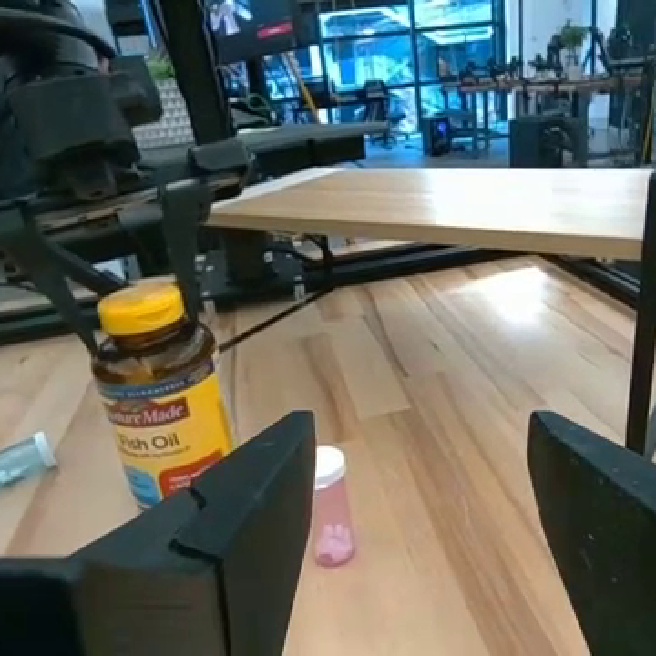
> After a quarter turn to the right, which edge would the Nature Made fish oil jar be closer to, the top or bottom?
top
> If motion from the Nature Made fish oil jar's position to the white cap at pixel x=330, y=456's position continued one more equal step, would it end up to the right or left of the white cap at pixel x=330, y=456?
right
